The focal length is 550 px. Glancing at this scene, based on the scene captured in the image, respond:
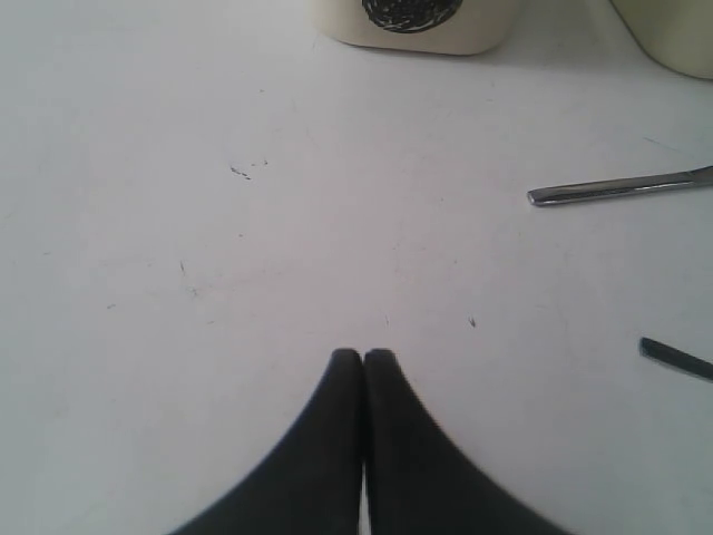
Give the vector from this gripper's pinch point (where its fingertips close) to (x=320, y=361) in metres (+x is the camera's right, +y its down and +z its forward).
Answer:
(-0.016, 0.018, 0.112)

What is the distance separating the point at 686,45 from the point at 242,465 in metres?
0.415

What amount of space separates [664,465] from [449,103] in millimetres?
247

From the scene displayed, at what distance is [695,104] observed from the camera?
40.6 cm

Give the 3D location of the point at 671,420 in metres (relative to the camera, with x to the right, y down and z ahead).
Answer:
(0.132, 0.074, 0.231)

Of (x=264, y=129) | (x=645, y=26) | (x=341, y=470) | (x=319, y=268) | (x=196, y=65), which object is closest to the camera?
(x=341, y=470)

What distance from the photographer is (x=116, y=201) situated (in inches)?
11.09

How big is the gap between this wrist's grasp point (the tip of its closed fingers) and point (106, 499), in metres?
0.124

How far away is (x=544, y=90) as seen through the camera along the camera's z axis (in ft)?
1.301

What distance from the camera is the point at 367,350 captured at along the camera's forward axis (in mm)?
238

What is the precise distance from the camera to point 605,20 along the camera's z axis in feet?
1.585

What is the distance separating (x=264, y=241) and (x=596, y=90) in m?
0.279

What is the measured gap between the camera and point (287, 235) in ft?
0.911

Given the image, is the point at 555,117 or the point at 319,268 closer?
the point at 319,268

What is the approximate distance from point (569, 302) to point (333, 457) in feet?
0.719

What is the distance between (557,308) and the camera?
0.264m

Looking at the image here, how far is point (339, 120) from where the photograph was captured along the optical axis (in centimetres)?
34.7

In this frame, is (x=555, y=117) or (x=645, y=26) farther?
(x=645, y=26)

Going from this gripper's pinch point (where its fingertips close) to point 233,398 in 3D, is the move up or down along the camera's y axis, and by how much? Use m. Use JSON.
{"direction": "down", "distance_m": 0.030}

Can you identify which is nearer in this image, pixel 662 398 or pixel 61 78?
pixel 662 398

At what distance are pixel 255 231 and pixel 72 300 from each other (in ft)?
0.285

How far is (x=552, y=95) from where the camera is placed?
393 mm

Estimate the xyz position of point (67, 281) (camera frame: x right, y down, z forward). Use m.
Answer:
(-0.128, 0.017, 0.246)

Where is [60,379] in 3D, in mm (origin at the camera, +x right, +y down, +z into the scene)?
(-114, 53, 215)

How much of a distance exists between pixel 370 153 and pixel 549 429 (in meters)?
0.181

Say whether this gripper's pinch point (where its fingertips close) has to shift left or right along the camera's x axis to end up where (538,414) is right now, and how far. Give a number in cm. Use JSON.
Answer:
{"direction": "right", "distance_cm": 7.4}

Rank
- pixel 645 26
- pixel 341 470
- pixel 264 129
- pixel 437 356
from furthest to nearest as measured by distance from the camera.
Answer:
pixel 645 26 > pixel 264 129 > pixel 437 356 > pixel 341 470
